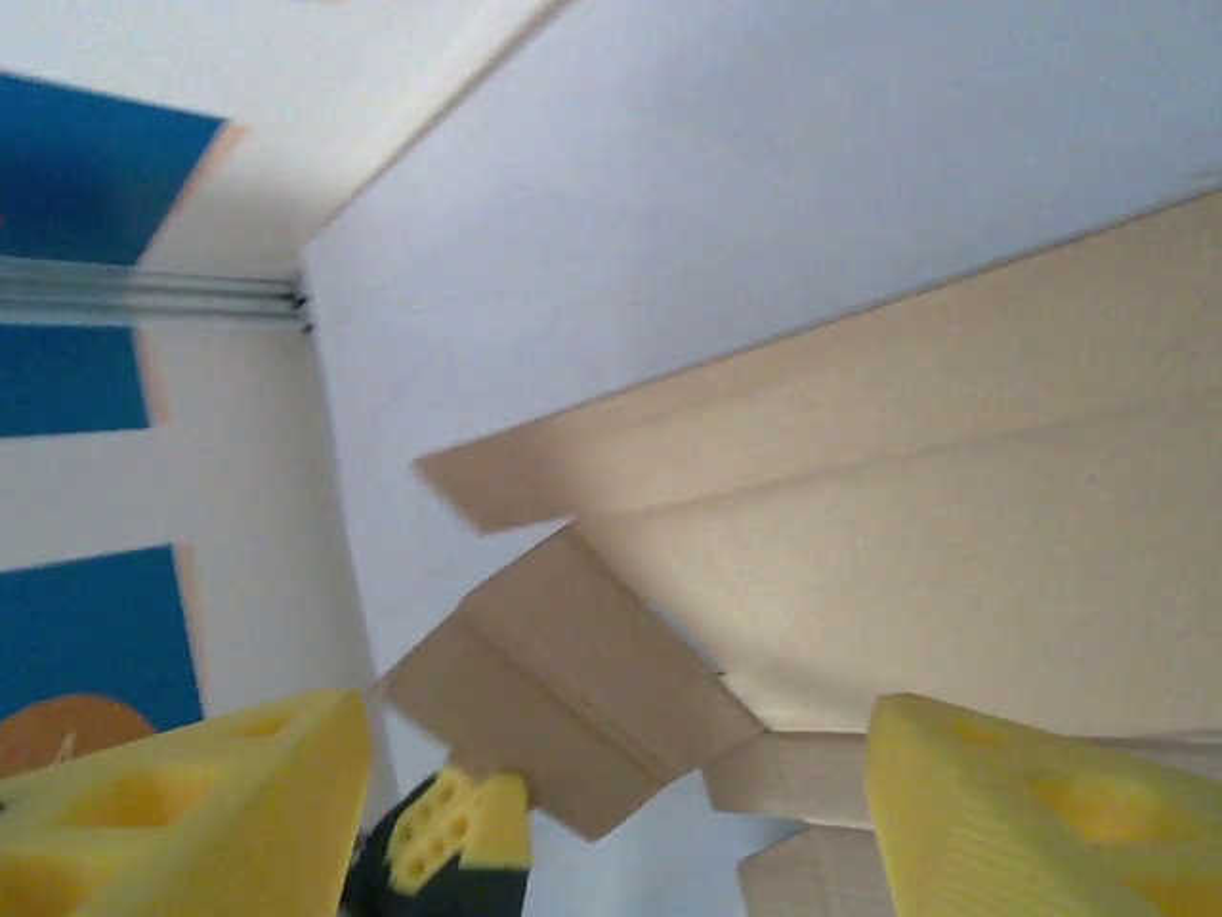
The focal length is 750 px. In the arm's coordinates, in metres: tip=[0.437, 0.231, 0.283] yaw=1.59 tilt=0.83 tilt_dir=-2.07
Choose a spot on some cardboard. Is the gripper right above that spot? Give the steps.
Cardboard: pixel (554, 679)
Where the gripper would land: (1097, 502)
Error right in the picture ≈ -0.164 m
Error up in the picture ≈ -0.077 m
Picture right, in the arm's axes = (cos(yaw), sin(yaw)) = (cos(1.59), sin(1.59)) = (-0.019, 1.000)
Picture up, in the arm's axes = (-sin(yaw), cos(yaw)) = (-1.000, -0.019)
Move = error right × picture right + error up × picture up = -0.164 × (-0.019, 1.000) + (-0.077) × (-1.000, -0.019) = (0.080, -0.163) m
Goal = tip + move = (0.437, 0.231) + (0.080, -0.163) = (0.517, 0.068) m
Distance to move = √(0.080² + (-0.163)²) = 0.182 m
Lined up (within 0.02 m)? 0.182 ≥ 0.02, so no
